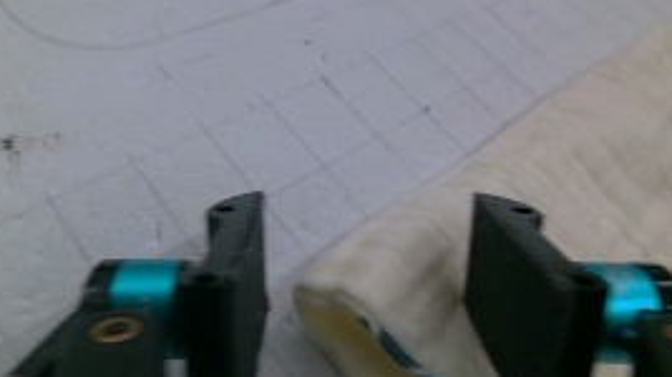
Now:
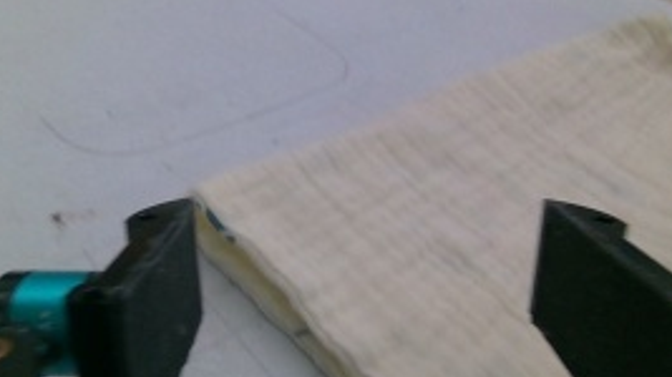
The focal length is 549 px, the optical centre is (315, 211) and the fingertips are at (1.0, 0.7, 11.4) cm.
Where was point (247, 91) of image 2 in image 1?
out of view
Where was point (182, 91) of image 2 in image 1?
out of view
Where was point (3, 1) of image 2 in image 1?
out of view
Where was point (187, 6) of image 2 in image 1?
out of view
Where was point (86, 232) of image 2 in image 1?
[50, 168]
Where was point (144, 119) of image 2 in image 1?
out of view
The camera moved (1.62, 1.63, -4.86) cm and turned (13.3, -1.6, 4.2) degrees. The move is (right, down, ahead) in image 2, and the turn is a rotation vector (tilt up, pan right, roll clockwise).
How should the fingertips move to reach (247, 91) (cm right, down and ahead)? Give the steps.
Same point in image 1: out of view, so can't triangulate
Depth ≈ 24.2 cm
Right of the camera = (x - centre x) × depth / focal length = (247 - 315) × 24.2 / 549 = -3.0 cm
Down from the camera = (y - centre y) × depth / focal length = (91 - 211) × 24.2 / 549 = -5.3 cm
Offset = (right, down, depth) - fingertips = (-3.0, -5.3, 24.2) - (1.0, 0.7, 11.4) = (-4.0, -6.0, 12.8) cm
Between the fingers? no
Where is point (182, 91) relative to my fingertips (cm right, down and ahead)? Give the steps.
Same point in image 1: out of view, so can't triangulate
Depth ≈ 23.4 cm
Right of the camera = (x - centre x) × depth / focal length = (182 - 315) × 23.4 / 549 = -5.7 cm
Down from the camera = (y - centre y) × depth / focal length = (91 - 211) × 23.4 / 549 = -5.1 cm
Offset = (right, down, depth) - fingertips = (-5.7, -5.1, 23.4) - (1.0, 0.7, 11.4) = (-6.7, -5.8, 12.0) cm
Between the fingers? no
